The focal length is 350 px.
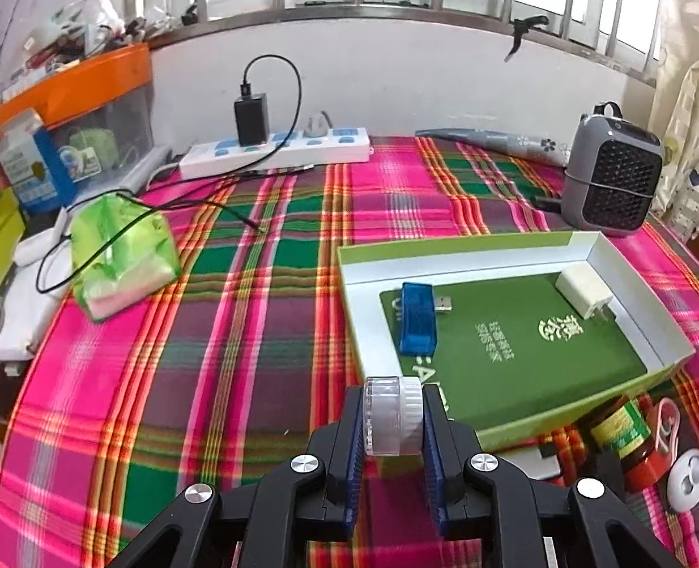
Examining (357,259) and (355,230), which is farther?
(355,230)

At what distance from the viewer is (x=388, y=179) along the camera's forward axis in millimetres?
396

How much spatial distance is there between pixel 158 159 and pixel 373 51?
423mm

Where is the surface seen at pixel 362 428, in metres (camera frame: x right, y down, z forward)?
(0.003, 0.042, 0.096)

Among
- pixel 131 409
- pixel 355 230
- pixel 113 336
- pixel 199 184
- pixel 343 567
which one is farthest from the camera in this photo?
pixel 199 184

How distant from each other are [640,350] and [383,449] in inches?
9.40

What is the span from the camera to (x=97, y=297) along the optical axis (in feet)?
0.730

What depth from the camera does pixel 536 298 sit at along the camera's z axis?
0.243 metres

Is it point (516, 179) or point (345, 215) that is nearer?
point (345, 215)

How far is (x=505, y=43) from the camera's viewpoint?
1.635ft

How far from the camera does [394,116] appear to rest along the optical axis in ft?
1.979

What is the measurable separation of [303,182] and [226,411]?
280 mm

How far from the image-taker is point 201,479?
0.511 ft

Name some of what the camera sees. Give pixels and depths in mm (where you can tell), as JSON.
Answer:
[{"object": "small clear jar", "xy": [391, 417]}, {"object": "green box", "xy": [509, 255], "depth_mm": 261}]

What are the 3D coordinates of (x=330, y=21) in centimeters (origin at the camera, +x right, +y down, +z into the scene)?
(-4.7, -45.4, 48.0)

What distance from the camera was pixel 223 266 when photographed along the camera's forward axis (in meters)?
0.281

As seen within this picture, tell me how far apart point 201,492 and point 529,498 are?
7.3 centimetres

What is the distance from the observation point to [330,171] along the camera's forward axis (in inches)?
16.14
